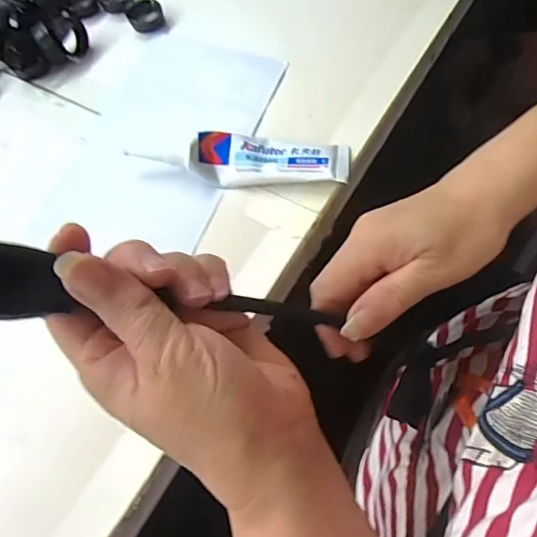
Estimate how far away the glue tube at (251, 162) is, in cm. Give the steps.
Endpoints: (123, 151), (348, 176)
True size ≈ 15.6 cm
Size in pixels = sqrt((348 - 123)^2 + (176 - 151)^2) = 226 px
Focal length ≈ 510 px
Depth = focal length * true size / size in pixels = 510 * 15.6 / 226 = 35.2 cm
